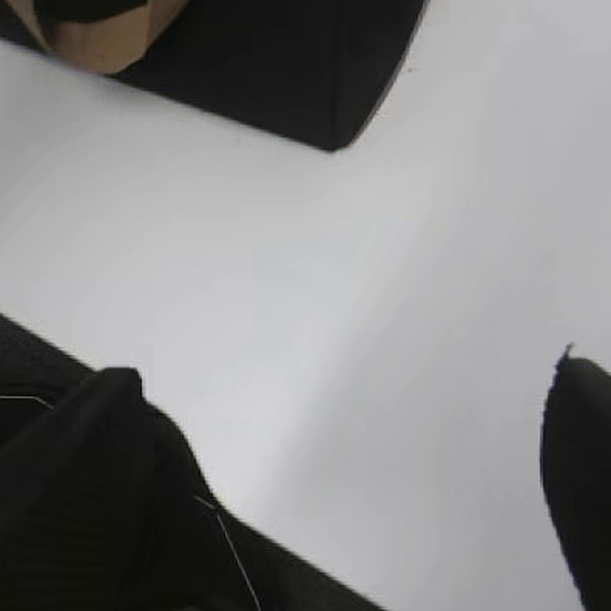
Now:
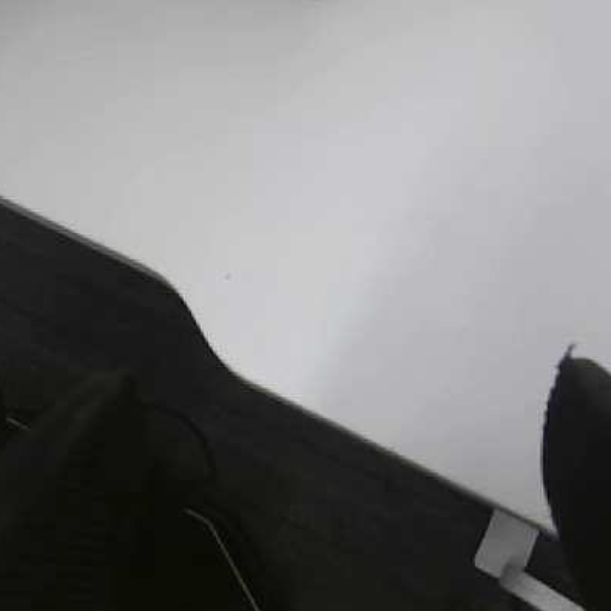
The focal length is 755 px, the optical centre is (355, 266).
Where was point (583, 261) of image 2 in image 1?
hidden
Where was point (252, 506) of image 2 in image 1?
hidden
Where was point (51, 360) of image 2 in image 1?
hidden
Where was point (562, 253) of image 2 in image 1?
[530, 432]
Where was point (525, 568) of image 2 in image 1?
hidden
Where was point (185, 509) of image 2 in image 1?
[194, 495]
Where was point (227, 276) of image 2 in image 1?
[229, 428]
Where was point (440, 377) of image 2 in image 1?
[409, 539]
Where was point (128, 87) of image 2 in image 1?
[152, 235]
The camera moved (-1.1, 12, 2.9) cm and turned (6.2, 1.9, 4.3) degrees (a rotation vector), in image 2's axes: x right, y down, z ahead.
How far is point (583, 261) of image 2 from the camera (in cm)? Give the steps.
Same point in image 1: hidden, so can't triangulate
Depth by eye ≈ 33.2 cm
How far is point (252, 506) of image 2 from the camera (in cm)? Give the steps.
Same point in image 1: hidden, so can't triangulate
Depth by eye ≈ 93.5 cm
